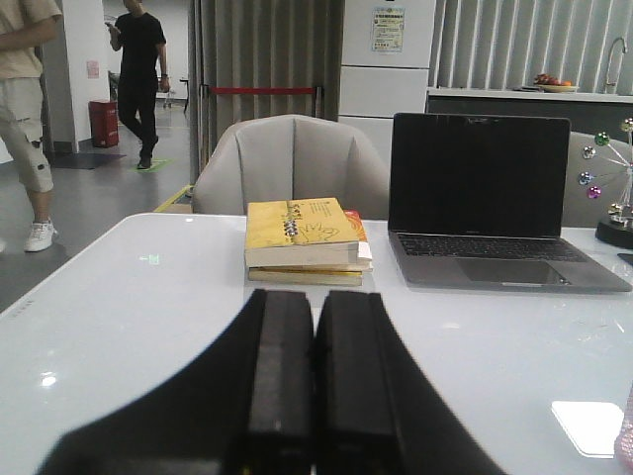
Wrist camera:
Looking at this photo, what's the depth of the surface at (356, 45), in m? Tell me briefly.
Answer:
Seen from the camera, the surface at (356, 45) lies at a depth of 3.221 metres.
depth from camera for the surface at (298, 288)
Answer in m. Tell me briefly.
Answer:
The camera sees the surface at (298, 288) at a depth of 0.639 metres.
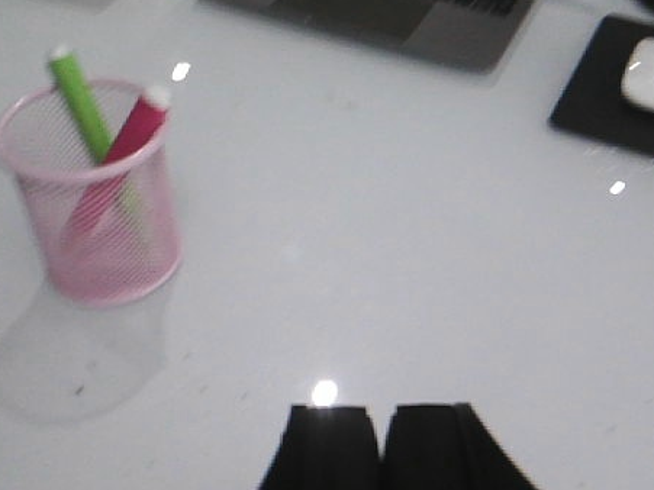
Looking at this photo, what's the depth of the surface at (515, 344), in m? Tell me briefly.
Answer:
Seen from the camera, the surface at (515, 344) lies at a depth of 0.417 metres.
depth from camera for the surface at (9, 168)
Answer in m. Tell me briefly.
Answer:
The camera sees the surface at (9, 168) at a depth of 0.378 metres.
